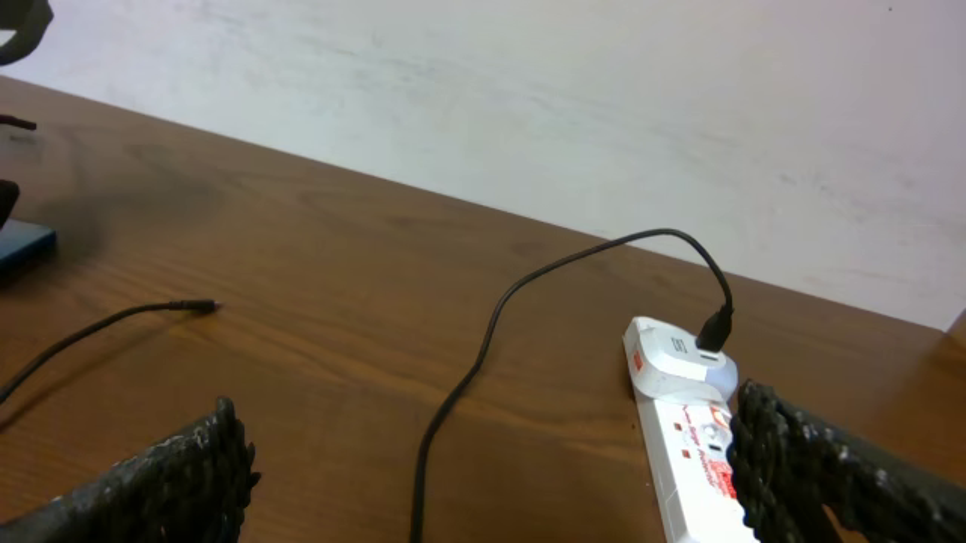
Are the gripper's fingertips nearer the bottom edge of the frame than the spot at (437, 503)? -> No.
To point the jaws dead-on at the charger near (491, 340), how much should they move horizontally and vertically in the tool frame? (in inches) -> You'd move 0.3 in right and 5.7 in down.
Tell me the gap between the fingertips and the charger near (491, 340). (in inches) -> Distance is 11.8 in.
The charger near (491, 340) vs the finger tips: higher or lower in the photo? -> The charger near (491, 340) is higher in the photo.
